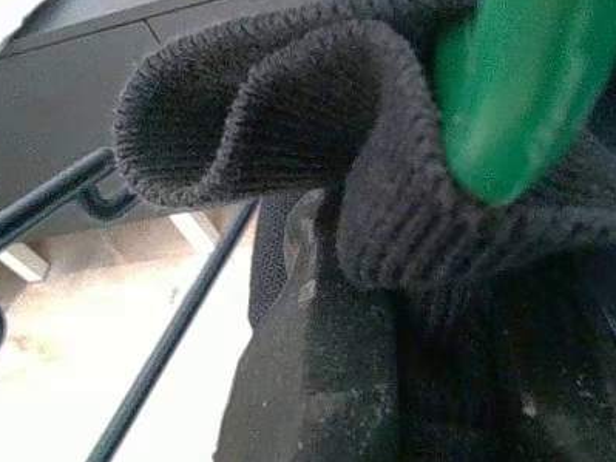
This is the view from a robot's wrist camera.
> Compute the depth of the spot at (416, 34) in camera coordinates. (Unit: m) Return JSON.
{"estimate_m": 0.061}
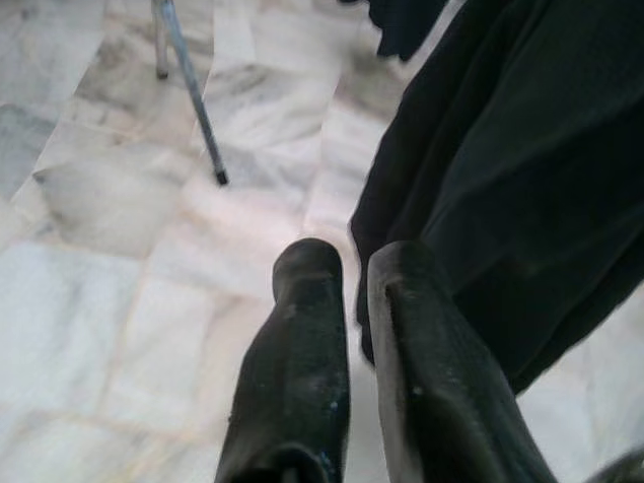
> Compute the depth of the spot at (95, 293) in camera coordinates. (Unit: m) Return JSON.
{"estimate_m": 0.732}
